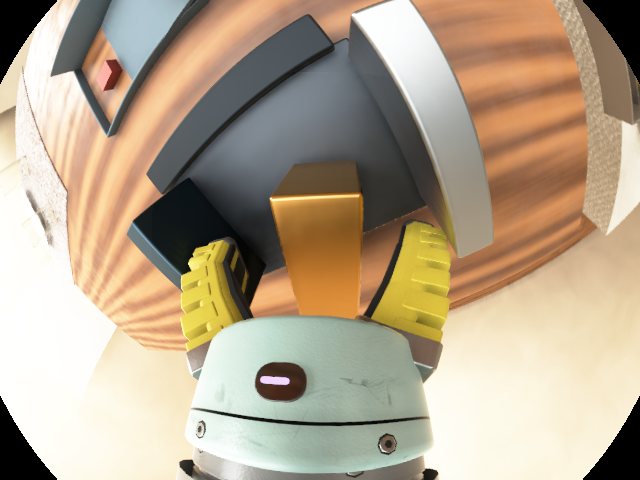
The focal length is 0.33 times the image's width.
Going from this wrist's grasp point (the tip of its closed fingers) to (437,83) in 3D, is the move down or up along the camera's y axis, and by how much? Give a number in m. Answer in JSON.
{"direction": "up", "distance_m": 0.053}

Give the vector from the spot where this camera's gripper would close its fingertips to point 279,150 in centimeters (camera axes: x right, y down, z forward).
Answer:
(-2.3, -6.4, 0.5)

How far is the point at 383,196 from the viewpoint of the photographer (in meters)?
0.135

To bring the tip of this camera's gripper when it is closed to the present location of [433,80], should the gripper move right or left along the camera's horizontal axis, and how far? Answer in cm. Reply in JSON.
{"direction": "right", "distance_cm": 3.4}

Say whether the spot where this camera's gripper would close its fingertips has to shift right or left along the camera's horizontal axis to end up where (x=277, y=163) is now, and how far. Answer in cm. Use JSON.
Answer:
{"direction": "left", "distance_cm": 2.5}

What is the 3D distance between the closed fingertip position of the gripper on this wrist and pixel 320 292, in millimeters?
22

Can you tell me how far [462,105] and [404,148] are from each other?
5.4 cm

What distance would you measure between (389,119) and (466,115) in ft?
0.173

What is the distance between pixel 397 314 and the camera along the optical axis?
6.1cm

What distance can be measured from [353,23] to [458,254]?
0.093 meters

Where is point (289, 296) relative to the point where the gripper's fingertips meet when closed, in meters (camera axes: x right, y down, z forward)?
(-0.033, 0.056, 0.120)

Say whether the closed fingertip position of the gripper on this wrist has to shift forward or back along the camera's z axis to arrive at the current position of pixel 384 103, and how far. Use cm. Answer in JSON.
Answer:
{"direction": "back", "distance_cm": 3.8}

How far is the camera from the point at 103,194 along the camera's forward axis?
176 mm

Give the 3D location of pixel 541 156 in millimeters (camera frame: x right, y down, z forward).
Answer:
(194, -73, 104)

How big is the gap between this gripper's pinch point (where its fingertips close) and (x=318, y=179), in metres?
0.042

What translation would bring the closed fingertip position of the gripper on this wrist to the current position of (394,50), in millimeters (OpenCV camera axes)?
(22, -60, -78)

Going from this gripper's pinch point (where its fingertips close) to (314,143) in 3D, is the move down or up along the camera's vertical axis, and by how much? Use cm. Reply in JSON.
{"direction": "up", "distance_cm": 6.6}

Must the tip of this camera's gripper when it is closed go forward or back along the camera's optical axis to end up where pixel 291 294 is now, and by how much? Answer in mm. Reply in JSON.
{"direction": "forward", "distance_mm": 118}

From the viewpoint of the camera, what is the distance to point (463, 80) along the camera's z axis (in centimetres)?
9.2

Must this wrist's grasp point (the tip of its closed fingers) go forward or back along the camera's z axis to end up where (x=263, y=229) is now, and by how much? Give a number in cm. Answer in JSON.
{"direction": "forward", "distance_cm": 4.3}
